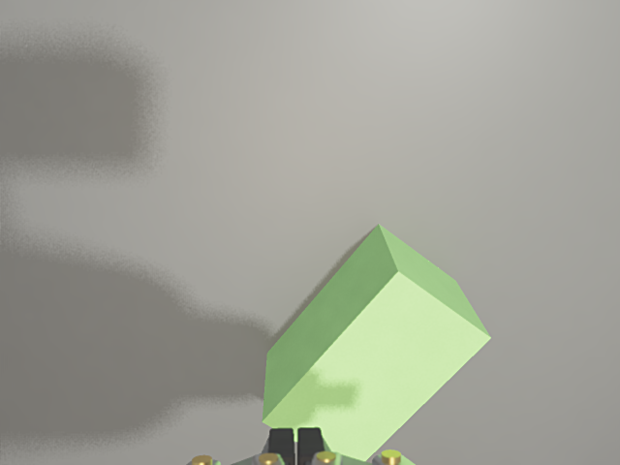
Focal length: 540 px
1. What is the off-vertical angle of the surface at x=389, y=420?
approximately 90 deg
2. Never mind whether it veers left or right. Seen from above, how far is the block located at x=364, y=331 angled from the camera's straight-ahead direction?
approximately 42 deg
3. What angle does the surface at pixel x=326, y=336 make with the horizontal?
approximately 90 deg
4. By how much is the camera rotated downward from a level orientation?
approximately 68 deg
